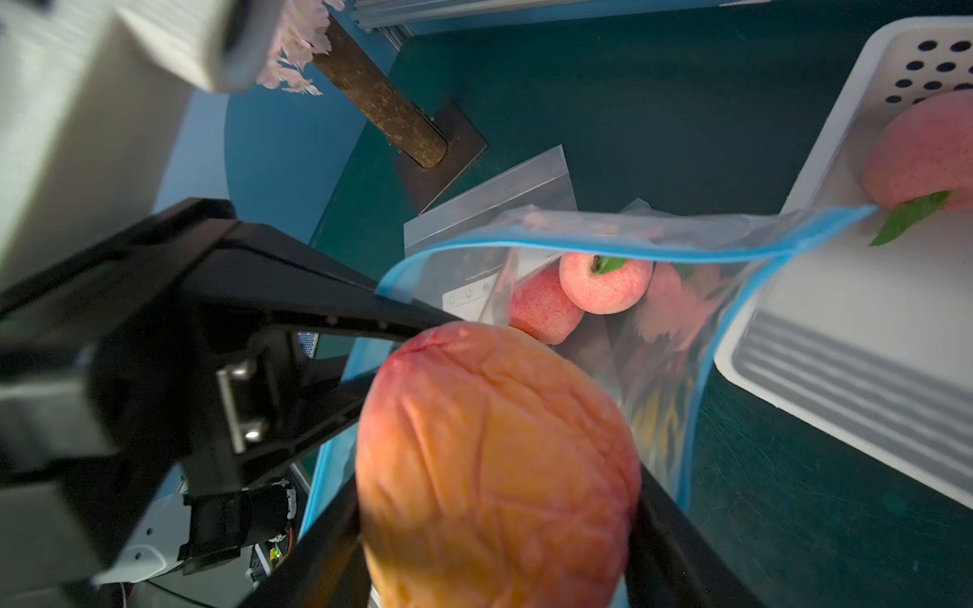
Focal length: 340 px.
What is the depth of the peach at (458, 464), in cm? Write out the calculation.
Real size ≈ 6.2 cm
Edges: (356, 464), (640, 464)
Size in the image = 640 - 356 = 284 px
Depth = focal length * real size / size in the image = 340 * 6.2 / 284 = 7.4 cm
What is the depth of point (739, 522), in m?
0.26
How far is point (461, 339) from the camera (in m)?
0.08
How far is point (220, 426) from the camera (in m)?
0.09
